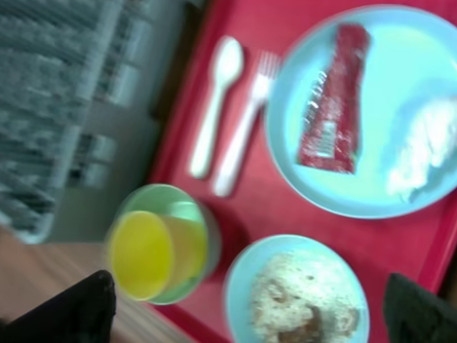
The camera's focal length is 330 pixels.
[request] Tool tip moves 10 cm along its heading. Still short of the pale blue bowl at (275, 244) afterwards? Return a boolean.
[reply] true
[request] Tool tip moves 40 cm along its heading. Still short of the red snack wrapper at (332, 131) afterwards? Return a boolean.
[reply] false
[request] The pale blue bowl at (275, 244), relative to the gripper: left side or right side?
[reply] right
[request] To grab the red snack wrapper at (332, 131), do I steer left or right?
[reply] right
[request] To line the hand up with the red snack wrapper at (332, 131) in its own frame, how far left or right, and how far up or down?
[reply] right 7.6 cm, then down 2.9 cm
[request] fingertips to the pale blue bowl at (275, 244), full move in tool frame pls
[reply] right 2.4 cm, then down 12.0 cm, then forward 17.4 cm
